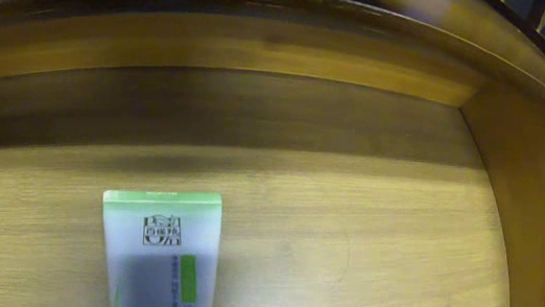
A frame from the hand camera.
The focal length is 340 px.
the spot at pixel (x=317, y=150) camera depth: 20 centimeters.
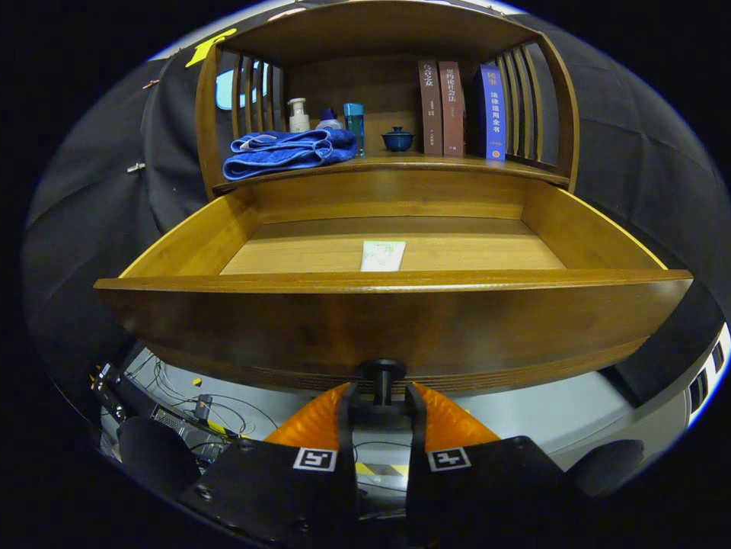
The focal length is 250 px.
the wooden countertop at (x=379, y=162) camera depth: 28 centimeters.
